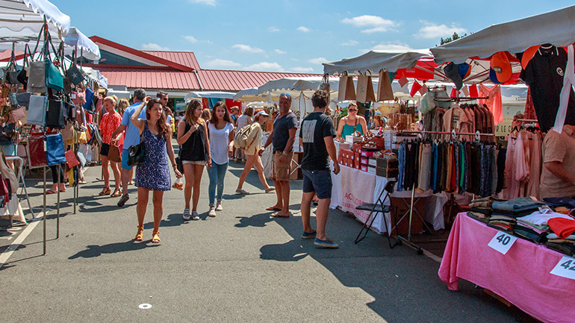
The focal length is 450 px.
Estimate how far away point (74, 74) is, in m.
6.359
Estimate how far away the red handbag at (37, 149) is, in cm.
544.1
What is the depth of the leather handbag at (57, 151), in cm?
540.6
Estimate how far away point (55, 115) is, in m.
5.180
